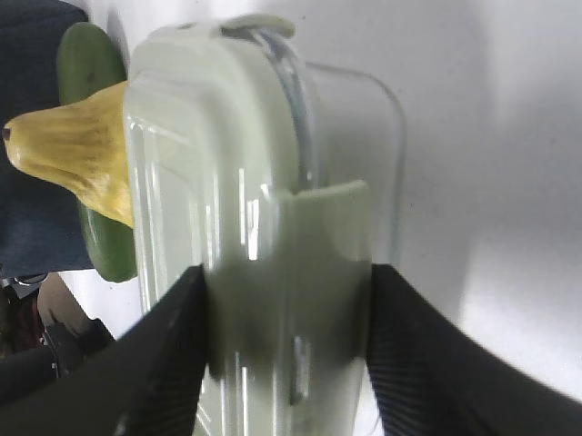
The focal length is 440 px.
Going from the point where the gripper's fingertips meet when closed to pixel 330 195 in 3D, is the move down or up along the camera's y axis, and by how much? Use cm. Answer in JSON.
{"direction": "up", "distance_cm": 2.7}

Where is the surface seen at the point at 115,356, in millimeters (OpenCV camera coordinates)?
(-30, 26, 76)

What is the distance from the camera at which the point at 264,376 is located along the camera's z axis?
0.101 metres

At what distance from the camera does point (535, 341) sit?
122 mm

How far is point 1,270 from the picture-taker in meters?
0.339

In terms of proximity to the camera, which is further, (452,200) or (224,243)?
(452,200)

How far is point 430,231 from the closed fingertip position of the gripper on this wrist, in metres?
0.052

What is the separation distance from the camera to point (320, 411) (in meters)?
0.103

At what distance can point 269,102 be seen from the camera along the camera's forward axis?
3.51 inches

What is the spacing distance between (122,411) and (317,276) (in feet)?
0.147

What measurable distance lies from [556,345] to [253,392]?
0.262ft

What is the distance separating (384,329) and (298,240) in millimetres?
30

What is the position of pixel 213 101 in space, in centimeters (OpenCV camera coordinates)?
(-1.8, -2.2, 9.9)

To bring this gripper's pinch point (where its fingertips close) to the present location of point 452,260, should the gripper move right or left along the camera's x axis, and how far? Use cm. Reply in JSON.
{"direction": "right", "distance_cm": 5.0}

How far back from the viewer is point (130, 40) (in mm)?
293

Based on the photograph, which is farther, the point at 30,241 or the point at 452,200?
the point at 30,241

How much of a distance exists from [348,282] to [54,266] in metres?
0.342

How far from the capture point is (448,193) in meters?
0.134

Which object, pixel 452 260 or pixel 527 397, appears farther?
pixel 452 260

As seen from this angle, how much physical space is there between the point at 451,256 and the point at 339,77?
0.235 ft

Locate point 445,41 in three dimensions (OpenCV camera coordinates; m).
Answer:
(0.043, -0.045, 0.126)

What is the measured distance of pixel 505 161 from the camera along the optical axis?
0.392 feet

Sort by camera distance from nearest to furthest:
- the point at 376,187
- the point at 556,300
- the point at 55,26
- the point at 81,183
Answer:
the point at 556,300 → the point at 376,187 → the point at 81,183 → the point at 55,26

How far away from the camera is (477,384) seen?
68 mm

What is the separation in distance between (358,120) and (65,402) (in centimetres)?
12.0

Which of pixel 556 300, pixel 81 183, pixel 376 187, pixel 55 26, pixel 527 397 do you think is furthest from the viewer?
pixel 55 26

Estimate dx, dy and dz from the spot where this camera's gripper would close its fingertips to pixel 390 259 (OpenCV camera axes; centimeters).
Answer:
(3.5, -0.5, 3.5)
